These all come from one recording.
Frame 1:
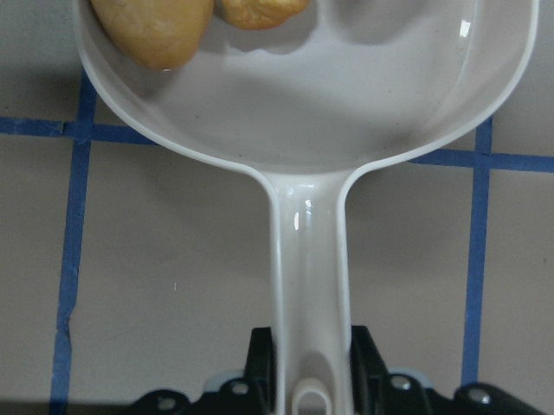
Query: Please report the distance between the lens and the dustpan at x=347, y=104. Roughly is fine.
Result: approximately 23 centimetres
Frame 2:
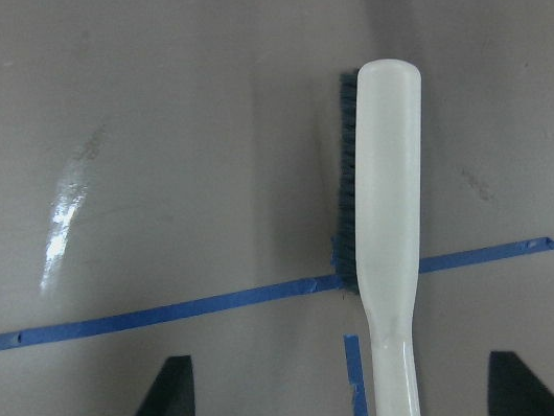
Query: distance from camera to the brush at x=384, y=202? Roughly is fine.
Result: approximately 26 centimetres
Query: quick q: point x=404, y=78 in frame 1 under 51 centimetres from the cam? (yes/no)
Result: yes
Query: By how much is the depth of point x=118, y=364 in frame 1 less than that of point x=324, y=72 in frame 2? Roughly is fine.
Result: 7 centimetres
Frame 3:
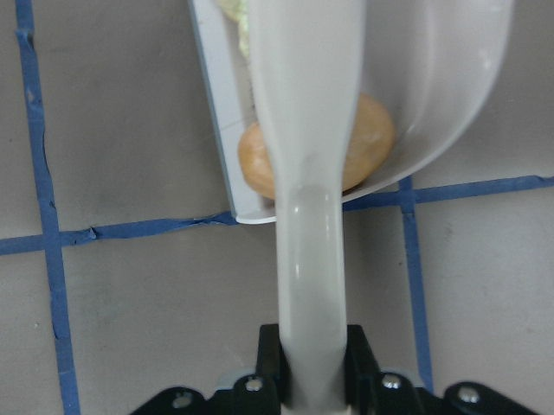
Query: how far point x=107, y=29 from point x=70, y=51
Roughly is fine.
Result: approximately 3 centimetres
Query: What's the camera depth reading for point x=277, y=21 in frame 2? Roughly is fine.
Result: approximately 30 centimetres
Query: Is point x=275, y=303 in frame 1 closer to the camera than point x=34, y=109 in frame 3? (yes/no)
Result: yes
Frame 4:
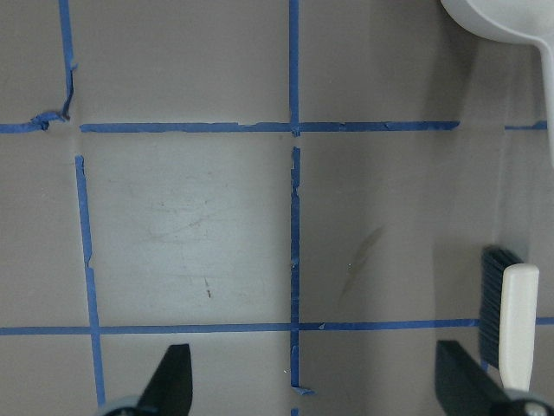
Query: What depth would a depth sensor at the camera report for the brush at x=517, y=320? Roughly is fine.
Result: approximately 45 centimetres
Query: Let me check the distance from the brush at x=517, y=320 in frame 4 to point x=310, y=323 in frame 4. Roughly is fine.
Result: approximately 23 centimetres
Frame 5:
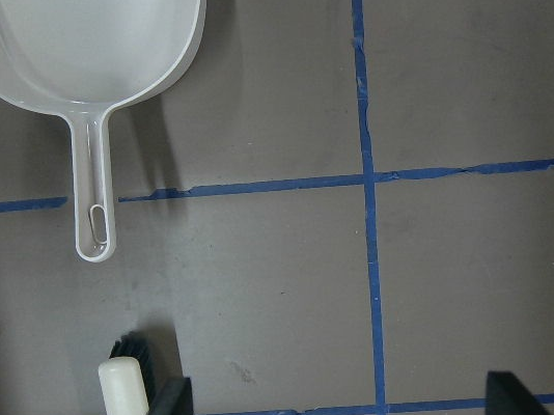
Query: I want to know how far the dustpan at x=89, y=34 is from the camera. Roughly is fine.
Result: approximately 47 centimetres
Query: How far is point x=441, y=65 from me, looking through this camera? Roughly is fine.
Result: approximately 45 centimetres
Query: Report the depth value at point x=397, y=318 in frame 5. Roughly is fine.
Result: approximately 48 centimetres
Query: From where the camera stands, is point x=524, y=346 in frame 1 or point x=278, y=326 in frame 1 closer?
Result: point x=278, y=326 in frame 1
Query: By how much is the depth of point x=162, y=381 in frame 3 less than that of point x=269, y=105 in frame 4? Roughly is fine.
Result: 14 centimetres
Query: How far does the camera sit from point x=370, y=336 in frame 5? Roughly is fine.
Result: approximately 48 centimetres
